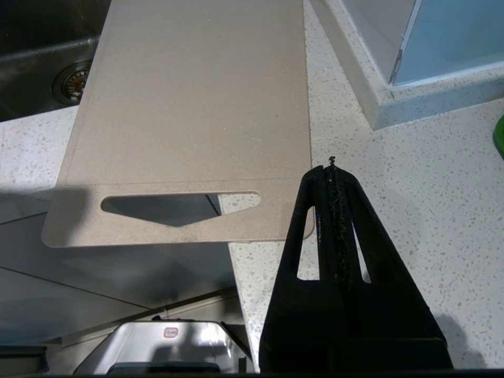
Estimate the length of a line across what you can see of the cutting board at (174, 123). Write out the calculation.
Physical size ≈ 26.2 cm
Edges: (74, 123), (308, 123)
Size in pixels = 308 - 74 = 234 px
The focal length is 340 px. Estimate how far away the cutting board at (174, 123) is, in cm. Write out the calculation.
Distance = focal length × physical size / size in pixels = 340 × 26.2 / 234 = 38.1 cm
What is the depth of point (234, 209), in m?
0.324
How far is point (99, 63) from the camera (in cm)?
41.1
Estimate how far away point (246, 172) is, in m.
0.349
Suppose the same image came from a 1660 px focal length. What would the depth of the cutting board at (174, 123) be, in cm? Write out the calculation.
Distance = focal length × physical size / size in pixels = 1660 × 26.2 / 234 = 185.9 cm
